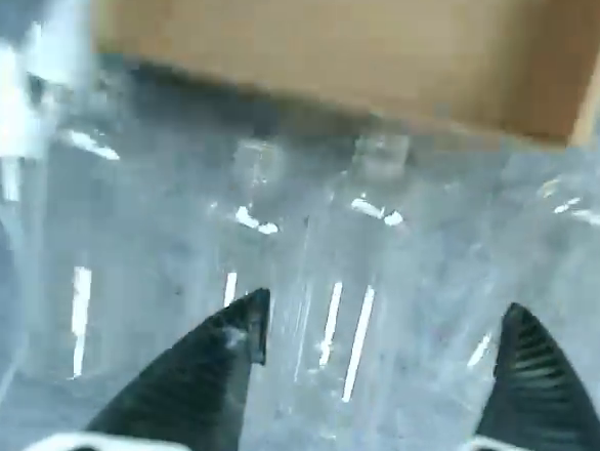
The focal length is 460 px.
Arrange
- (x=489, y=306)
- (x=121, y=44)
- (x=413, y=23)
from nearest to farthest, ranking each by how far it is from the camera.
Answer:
(x=121, y=44) < (x=413, y=23) < (x=489, y=306)

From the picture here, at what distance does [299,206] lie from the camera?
0.19 metres

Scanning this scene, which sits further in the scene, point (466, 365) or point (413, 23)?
point (466, 365)

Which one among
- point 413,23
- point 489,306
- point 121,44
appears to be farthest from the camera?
point 489,306

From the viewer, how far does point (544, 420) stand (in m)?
0.08

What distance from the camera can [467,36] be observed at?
0.575 ft

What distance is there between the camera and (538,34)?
174 mm

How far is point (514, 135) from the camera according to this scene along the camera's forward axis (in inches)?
6.50

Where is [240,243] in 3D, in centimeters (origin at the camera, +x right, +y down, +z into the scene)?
(-2.5, 0.8, 19.6)

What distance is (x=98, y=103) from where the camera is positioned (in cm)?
18.4

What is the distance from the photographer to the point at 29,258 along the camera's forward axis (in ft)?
0.66

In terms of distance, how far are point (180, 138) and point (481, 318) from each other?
0.483 feet

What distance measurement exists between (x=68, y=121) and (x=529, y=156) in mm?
186

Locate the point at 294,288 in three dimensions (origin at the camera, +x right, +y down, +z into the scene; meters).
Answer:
(-0.002, 0.027, 0.198)

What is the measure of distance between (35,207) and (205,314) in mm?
83

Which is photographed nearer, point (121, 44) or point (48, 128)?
point (121, 44)

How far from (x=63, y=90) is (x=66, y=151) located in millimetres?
24

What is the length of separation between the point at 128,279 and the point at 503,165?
163 mm

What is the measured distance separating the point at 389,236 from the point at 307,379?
0.07 metres

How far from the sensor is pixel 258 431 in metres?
0.21

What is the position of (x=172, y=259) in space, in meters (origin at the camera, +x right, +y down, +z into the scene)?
(-0.054, 0.015, 0.199)

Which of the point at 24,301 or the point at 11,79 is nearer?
the point at 11,79

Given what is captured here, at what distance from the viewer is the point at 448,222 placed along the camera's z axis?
7.46 inches
